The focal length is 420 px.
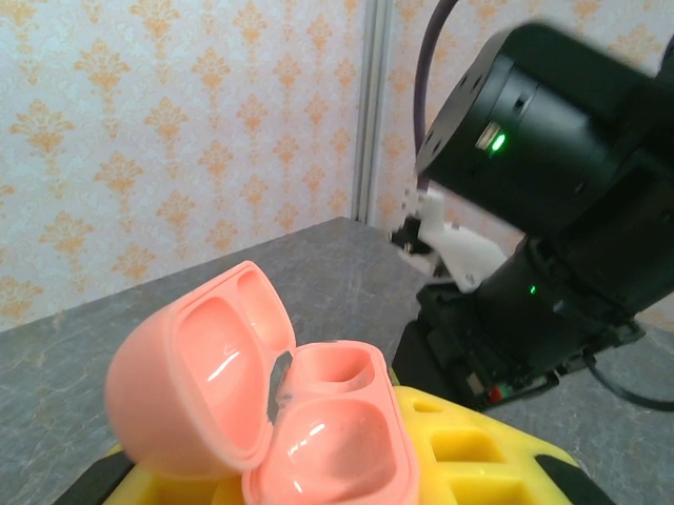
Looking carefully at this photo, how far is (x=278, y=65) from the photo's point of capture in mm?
650

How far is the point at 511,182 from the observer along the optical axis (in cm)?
15.4

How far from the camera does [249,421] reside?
63 mm

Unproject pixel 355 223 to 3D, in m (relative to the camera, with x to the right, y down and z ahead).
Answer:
(0.048, -0.062, 0.857)

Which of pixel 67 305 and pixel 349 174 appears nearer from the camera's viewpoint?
pixel 67 305

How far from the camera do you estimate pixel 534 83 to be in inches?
5.70

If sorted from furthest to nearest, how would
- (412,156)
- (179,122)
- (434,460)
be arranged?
(412,156) → (179,122) → (434,460)

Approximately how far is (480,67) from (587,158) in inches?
2.03

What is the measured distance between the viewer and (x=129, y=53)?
486mm

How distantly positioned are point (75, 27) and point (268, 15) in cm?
27.0

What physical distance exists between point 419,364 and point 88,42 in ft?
1.59

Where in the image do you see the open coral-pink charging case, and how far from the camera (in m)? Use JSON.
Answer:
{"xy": [274, 410], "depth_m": 0.070}

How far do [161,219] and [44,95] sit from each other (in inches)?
7.90

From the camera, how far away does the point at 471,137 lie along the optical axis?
0.485 feet

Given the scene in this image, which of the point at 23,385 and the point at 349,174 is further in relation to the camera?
the point at 349,174

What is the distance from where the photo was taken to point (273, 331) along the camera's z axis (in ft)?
0.30

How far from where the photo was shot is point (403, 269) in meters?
0.67

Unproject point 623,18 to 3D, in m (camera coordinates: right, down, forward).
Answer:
(0.385, -0.310, 0.542)
